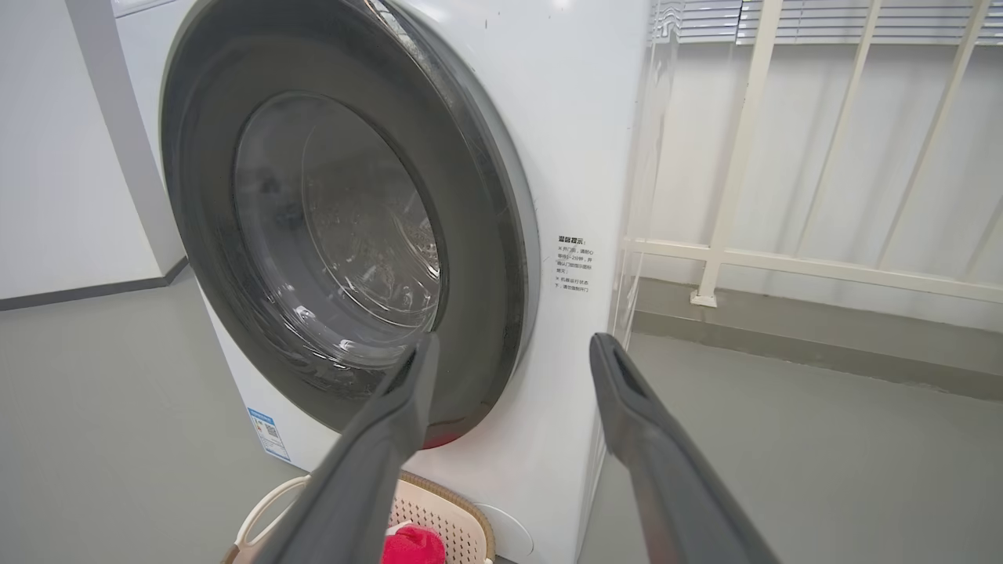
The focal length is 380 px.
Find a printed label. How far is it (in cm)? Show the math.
Position in the image: (576, 257)
Edge pixels: (570, 291), (578, 237)
Size in the image = sqrt((578 - 570)^2 + (291 - 237)^2) = 55 px
Physical size ≈ 4.7 cm
Depth = focal length * physical size / size in the image = 380 * 4.7 / 55 = 32.5 cm
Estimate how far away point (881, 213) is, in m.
0.938
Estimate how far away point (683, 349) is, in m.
1.049
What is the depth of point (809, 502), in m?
0.613
